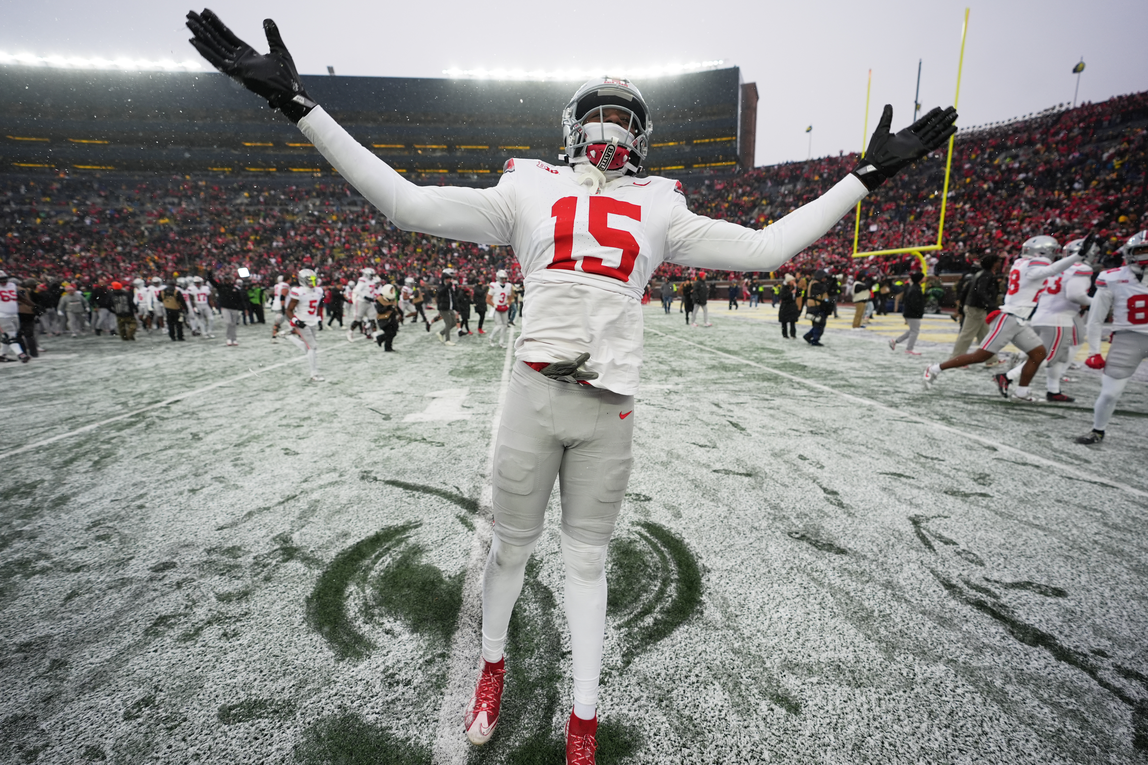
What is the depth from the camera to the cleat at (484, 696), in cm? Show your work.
Edges: (500, 660), (478, 744)
Actual span across the view ~ 31.3 cm
Apparent span = sqrt((500 - 478)**2 + (744 - 660)**2) = 87 px
Focal length ~ 510 px
Distance = focal length * actual span / apparent span = 510 * 31.3 / 87 = 183.5 cm
